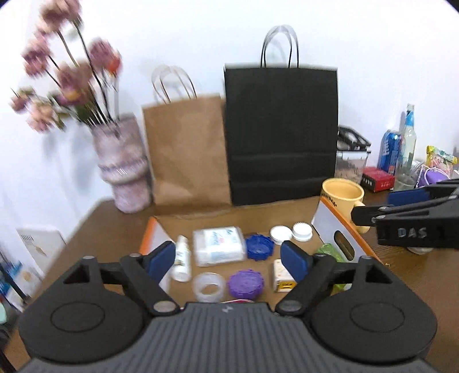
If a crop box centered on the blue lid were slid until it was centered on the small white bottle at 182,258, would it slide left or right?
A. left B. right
A. left
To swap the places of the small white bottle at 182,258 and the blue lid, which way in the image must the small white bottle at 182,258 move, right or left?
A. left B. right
B. right
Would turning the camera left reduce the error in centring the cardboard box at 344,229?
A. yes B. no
B. no
